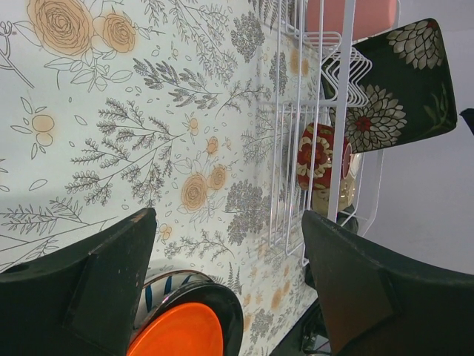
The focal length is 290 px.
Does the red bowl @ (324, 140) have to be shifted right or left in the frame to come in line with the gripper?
left
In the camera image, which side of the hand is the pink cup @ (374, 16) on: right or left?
right
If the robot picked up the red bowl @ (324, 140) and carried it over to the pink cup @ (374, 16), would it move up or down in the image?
up
